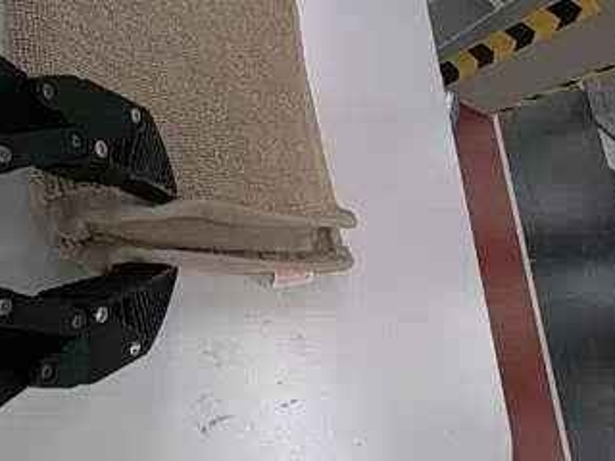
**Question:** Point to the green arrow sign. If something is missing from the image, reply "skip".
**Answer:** skip

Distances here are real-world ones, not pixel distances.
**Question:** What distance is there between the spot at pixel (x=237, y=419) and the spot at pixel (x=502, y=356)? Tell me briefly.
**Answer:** The distance is about 2.50 m.

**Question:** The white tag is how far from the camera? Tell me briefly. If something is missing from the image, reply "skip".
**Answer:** About 0.26 m from the camera.

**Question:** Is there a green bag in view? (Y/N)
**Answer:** N

